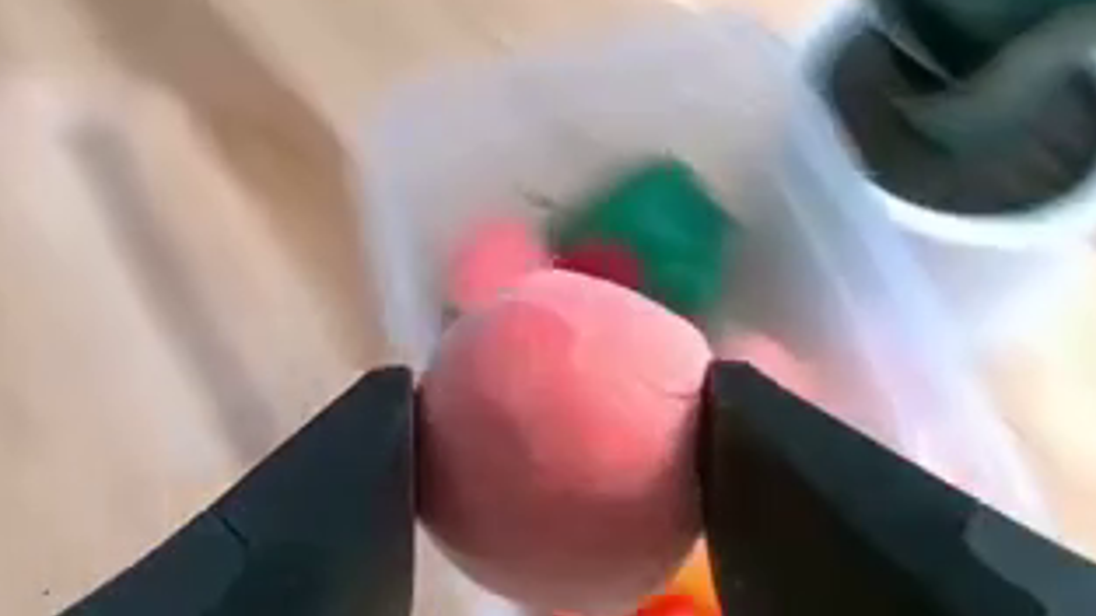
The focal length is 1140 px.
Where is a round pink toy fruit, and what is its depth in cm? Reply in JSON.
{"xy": [569, 369], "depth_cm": 9.9}
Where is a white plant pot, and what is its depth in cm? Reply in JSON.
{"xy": [1006, 264], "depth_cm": 29.2}
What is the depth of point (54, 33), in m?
0.456
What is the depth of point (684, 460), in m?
0.099
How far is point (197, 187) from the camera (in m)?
0.409
